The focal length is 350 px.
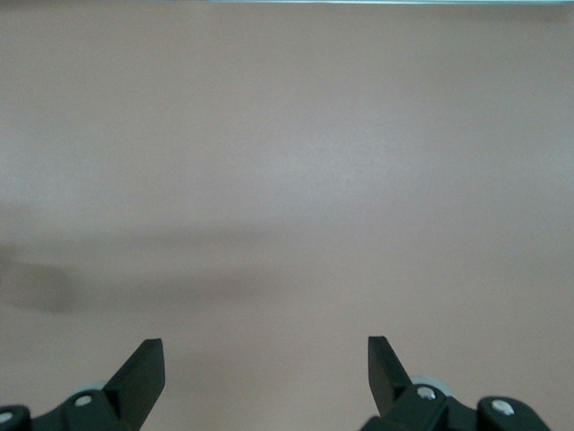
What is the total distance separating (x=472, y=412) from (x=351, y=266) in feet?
1.693

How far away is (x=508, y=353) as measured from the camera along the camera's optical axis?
0.643m

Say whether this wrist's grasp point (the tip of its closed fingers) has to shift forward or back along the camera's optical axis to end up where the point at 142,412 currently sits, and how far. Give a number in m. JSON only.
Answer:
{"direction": "back", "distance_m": 0.036}

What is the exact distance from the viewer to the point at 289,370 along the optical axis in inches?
24.68

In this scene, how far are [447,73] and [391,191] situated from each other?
0.737 ft

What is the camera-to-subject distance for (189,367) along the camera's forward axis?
24.30 inches

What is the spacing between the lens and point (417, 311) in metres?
0.628

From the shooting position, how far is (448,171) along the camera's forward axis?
1.989 ft

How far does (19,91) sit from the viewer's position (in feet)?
1.843

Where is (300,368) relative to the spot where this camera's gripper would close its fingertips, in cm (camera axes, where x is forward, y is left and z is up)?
(46.4, -3.2, -21.5)

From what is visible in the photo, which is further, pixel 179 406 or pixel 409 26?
pixel 179 406

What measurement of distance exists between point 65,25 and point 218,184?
352 millimetres

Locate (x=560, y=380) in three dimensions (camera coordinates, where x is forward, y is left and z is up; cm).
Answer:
(65.3, -51.3, -30.9)

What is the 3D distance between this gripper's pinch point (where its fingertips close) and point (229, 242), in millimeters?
446

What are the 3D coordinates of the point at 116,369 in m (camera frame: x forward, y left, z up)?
(0.610, 0.307, -0.270)

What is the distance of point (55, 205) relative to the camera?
22.82 inches

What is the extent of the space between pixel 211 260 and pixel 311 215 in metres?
0.191

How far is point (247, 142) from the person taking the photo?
58.7 cm

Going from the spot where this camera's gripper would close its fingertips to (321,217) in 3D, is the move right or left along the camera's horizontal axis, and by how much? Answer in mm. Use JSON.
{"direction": "right", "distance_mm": 67}

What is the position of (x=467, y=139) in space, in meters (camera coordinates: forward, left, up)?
(0.602, -0.312, 0.135)

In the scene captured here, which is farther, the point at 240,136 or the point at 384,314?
the point at 384,314

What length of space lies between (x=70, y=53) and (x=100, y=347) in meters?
0.499

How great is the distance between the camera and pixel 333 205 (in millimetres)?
604

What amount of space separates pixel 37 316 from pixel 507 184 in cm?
85.4
